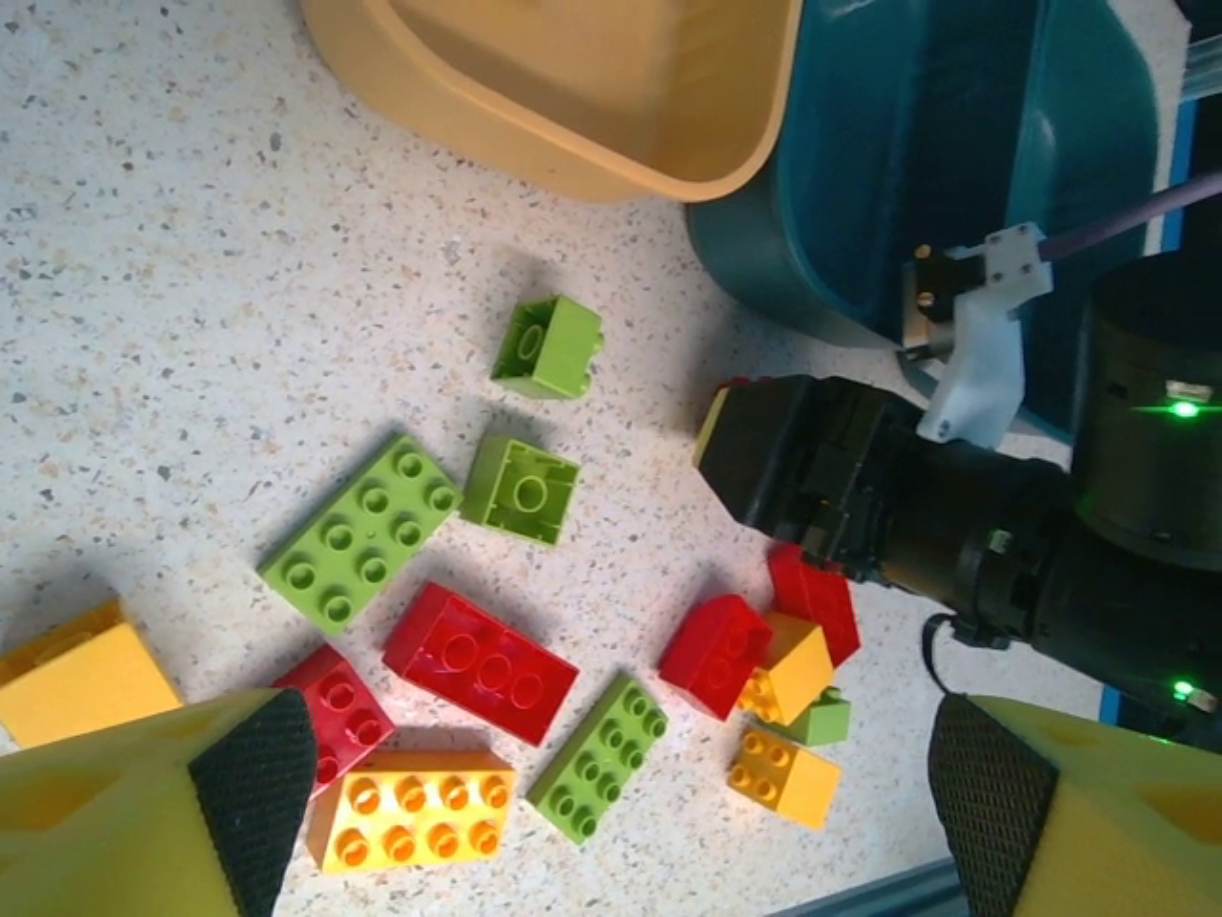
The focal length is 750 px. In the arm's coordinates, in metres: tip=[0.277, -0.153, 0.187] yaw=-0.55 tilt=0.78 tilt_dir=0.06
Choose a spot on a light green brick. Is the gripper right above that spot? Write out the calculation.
Light green brick: pixel (554, 339)
Spot straight below the gripper: (279, 546)
Gap right in the image ≈ 0.084 m
Gap up in the image ≈ 0.066 m
Image right, in the arm's axes = (cos(yaw), sin(yaw)) = (cos(-0.55), sin(-0.55)) = (0.853, -0.523)
Image up, in the arm's axes = (-sin(yaw), cos(yaw)) = (0.523, 0.853)
Move = gap right × image right + gap up × image up = 0.084 × (0.853, -0.523) + 0.066 × (0.523, 0.853) = (0.106, 0.012) m
Target = tip + move = (0.277, -0.153) + (0.106, 0.012) = (0.383, -0.141) m
Distance to move = √(0.106² + 0.012²) = 0.107 m
Lined up (within 0.02 m)? 0.107 ≥ 0.02, so no
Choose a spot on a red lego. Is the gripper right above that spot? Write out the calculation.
Red lego: pixel (447, 648)
Spot straight below the gripper: (279, 546)
Gap right in the image ≈ 0.050 m
Gap up in the image ≈ -0.037 m
Image right, in the arm's axes = (cos(yaw), sin(yaw)) = (cos(-0.55), sin(-0.55)) = (0.853, -0.523)
Image up, in the arm's axes = (-sin(yaw), cos(yaw)) = (0.523, 0.853)
Move = gap right × image right + gap up × image up = 0.050 × (0.853, -0.523) + (-0.037) × (0.523, 0.853) = (0.023, -0.058) m
Target = tip + move = (0.277, -0.153) + (0.023, -0.058) = (0.300, -0.211) m
Distance to move = √(0.023² + (-0.058)²) = 0.062 m
Lined up (within 0.02 m)? 0.062 ≥ 0.02, so no
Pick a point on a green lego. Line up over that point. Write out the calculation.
Green lego: pixel (596, 763)
Spot straight below the gripper: (279, 546)
Gap right in the image ≈ 0.116 m
Gap up in the image ≈ -0.099 m
Image right, in the arm's axes = (cos(yaw), sin(yaw)) = (cos(-0.55), sin(-0.55)) = (0.853, -0.523)
Image up, in the arm's axes = (-sin(yaw), cos(yaw)) = (0.523, 0.853)
Move = gap right × image right + gap up × image up = 0.116 × (0.853, -0.523) + (-0.099) × (0.523, 0.853) = (0.047, -0.145) m
Target = tip + move = (0.277, -0.153) + (0.047, -0.145) = (0.324, -0.298) m
Distance to move = √(0.047² + (-0.145)²) = 0.152 m
Lined up before moving (within 0.02 m)? 0.152 ≥ 0.02, so no
